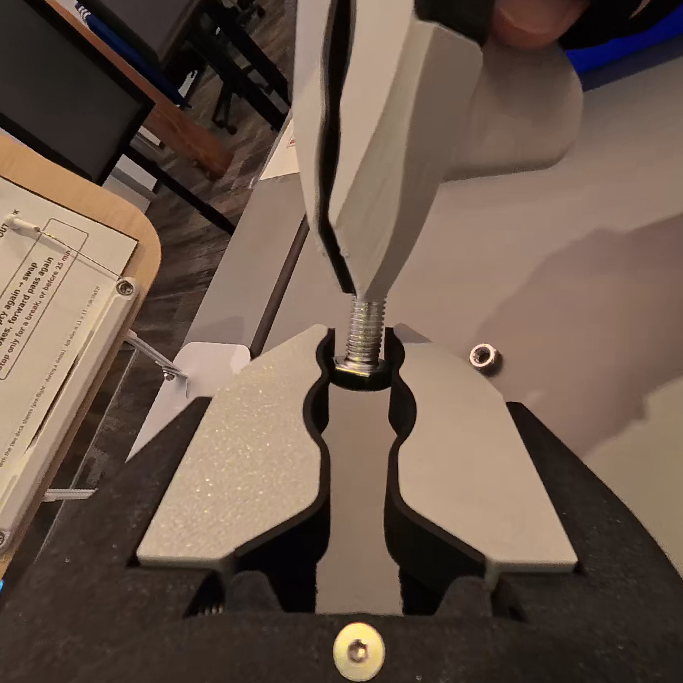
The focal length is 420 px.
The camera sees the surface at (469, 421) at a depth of 88 mm.
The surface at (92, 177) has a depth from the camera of 936 mm.
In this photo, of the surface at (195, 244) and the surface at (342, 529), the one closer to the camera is the surface at (342, 529).
